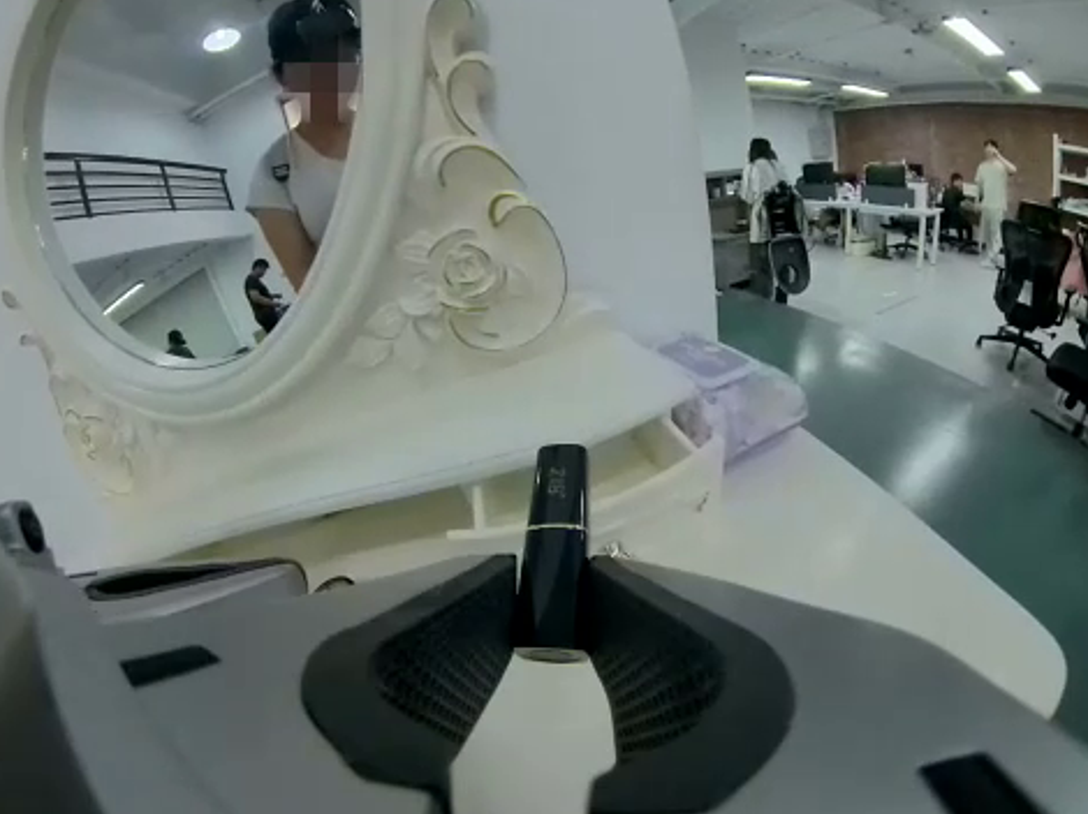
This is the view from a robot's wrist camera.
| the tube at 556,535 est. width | 0.9 in. |
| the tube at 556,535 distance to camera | 4.4 in. |
